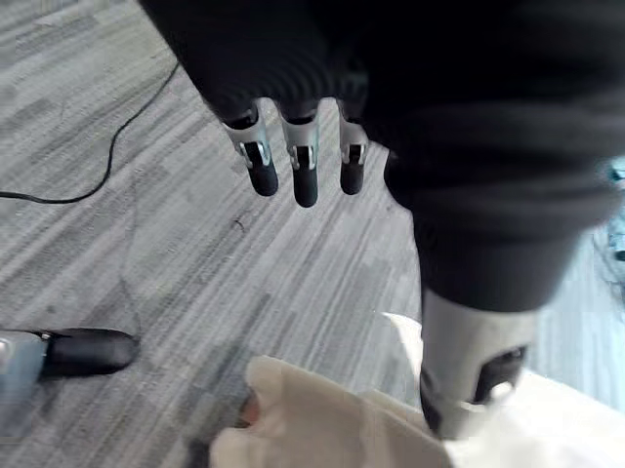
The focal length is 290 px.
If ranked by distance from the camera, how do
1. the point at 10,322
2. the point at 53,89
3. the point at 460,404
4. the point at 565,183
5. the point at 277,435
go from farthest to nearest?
the point at 53,89
the point at 10,322
the point at 277,435
the point at 460,404
the point at 565,183

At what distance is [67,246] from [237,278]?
0.953 feet

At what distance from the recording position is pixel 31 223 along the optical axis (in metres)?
0.485

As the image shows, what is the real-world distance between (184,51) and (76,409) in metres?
0.593

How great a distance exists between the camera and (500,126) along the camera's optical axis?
0.045 m

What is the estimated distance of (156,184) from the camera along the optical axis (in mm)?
602

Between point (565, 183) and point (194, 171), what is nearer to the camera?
point (565, 183)

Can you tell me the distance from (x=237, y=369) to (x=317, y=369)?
17.3cm

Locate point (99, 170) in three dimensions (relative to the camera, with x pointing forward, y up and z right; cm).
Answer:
(56.0, 13.4, -42.7)

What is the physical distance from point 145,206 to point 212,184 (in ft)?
0.467

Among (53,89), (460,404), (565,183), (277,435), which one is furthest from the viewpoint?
(53,89)

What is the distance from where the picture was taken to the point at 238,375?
0.558 meters

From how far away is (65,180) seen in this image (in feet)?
1.731

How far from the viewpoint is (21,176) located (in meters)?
0.496

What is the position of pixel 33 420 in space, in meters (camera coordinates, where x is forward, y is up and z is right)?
(0.415, -0.262, -0.420)

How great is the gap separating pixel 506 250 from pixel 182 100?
805 mm

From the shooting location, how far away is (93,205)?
1.758 feet

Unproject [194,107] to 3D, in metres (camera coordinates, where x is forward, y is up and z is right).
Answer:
(0.699, 0.315, -0.305)

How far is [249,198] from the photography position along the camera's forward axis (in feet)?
2.270

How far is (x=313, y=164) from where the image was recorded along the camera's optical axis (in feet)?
0.525

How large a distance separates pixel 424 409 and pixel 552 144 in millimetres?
74

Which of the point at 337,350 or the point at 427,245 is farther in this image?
the point at 337,350

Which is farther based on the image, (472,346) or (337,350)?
(337,350)
